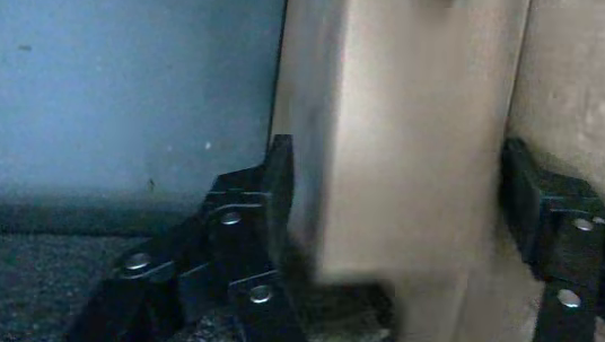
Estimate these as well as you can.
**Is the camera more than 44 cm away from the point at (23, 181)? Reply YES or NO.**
NO

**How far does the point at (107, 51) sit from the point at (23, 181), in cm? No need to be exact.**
About 8 cm

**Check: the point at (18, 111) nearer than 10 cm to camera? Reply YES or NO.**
NO

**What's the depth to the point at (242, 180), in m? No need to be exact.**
About 0.14 m

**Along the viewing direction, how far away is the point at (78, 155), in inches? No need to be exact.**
About 11 in

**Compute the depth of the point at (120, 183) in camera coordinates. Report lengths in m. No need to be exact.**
About 0.28 m

